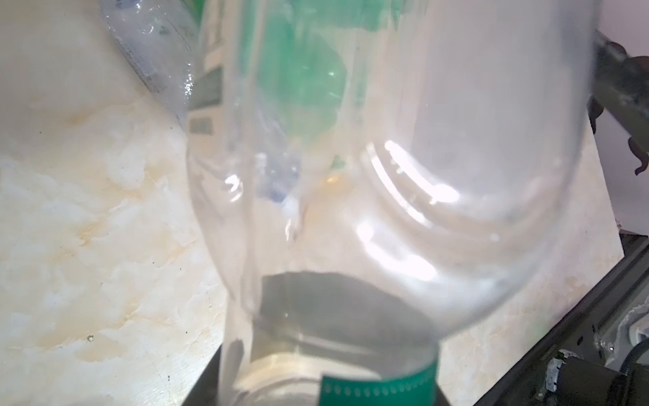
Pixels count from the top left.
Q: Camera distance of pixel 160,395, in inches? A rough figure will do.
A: Roughly 10 in
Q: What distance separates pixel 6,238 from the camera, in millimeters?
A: Roughly 201 mm
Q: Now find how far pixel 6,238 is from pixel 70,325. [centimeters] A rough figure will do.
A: Roughly 6 cm
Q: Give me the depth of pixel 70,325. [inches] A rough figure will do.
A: Roughly 9 in
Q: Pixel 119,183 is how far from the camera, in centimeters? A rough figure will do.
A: Roughly 23 cm
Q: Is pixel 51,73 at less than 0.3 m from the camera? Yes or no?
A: Yes
